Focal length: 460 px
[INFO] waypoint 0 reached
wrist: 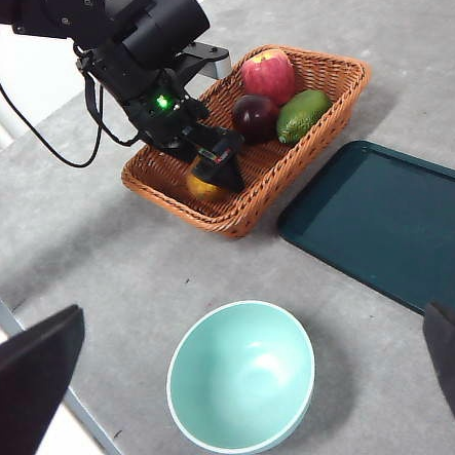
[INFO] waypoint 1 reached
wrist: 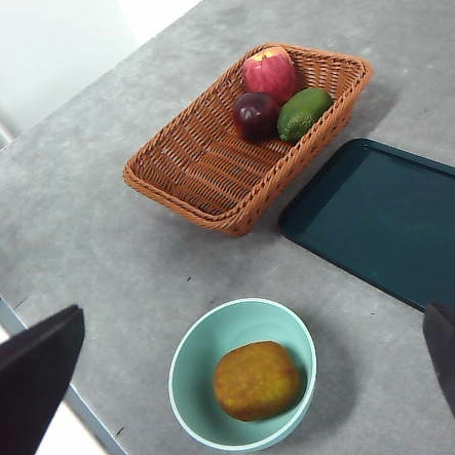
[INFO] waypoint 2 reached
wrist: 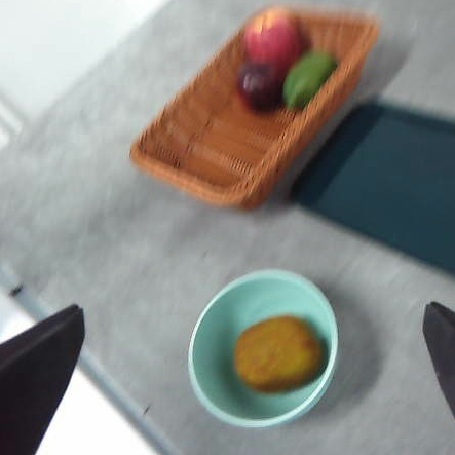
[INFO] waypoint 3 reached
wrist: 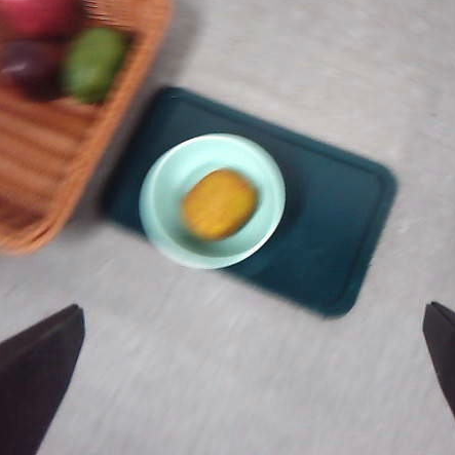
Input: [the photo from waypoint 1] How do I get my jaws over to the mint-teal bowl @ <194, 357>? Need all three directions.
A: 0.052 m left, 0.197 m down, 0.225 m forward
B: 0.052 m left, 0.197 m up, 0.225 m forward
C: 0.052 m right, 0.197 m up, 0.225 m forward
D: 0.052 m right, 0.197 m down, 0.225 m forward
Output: A
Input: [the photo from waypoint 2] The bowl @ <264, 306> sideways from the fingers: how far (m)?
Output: 0.009 m right
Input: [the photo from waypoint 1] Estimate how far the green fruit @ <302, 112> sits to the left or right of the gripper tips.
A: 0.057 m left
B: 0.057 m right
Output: B
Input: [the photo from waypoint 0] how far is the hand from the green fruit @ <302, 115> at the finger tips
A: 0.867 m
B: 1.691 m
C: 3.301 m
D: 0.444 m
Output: D
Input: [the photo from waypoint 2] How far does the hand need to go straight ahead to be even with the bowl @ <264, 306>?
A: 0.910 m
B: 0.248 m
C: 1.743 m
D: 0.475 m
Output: B
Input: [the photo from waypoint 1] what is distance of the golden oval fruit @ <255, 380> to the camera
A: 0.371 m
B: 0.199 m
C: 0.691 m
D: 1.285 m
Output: A
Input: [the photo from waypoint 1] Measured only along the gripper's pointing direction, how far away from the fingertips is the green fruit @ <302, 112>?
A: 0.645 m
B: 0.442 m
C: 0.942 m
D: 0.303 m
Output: B
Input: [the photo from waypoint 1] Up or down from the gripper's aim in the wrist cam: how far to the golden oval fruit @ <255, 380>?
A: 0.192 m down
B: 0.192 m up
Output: A
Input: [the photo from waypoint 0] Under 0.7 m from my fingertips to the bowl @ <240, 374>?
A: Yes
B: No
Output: A
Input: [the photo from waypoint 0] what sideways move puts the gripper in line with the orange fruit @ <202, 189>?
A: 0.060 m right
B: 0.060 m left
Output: B
